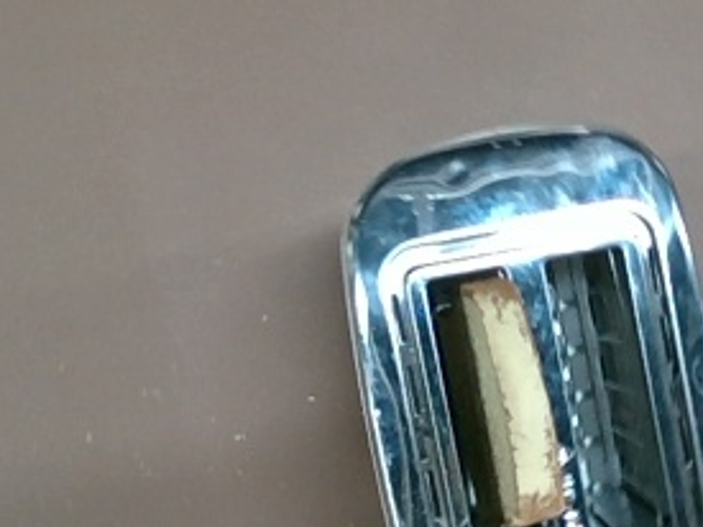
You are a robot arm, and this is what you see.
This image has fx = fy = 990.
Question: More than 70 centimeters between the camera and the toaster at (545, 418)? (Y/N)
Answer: N.

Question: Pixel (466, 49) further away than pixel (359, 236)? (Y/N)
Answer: Y.

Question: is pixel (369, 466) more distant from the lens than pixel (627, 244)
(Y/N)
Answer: Y.

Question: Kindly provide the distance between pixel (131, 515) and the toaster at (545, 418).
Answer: 30.6 centimeters.

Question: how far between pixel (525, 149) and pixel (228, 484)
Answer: 29.4 centimeters.

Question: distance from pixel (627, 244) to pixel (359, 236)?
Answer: 11.5 centimeters.

